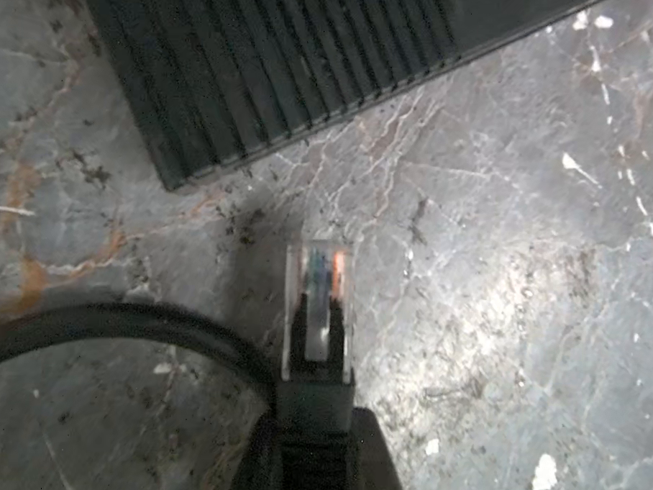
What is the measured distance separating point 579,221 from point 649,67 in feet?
0.128

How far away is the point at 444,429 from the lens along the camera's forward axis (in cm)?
11.1

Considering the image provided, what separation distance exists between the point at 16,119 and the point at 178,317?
1.84 inches

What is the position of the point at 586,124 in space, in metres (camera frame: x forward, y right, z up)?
(0.110, 0.060, 0.026)

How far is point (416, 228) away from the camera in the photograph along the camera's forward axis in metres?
0.105

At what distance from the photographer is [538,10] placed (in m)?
0.078

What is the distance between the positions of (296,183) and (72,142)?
44 mm

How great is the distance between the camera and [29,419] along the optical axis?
9.4 centimetres

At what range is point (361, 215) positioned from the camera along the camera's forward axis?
102mm

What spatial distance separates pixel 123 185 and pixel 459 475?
0.091 metres

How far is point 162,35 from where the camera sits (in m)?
0.068

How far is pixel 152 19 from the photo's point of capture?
67 mm

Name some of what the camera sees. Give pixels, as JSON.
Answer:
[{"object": "plug", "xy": [318, 299]}]

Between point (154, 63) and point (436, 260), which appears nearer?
point (154, 63)

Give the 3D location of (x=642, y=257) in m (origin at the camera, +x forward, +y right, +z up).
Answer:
(0.117, 0.074, -0.002)

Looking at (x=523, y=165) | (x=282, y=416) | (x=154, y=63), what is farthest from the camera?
(x=523, y=165)

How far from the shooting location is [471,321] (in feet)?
0.360
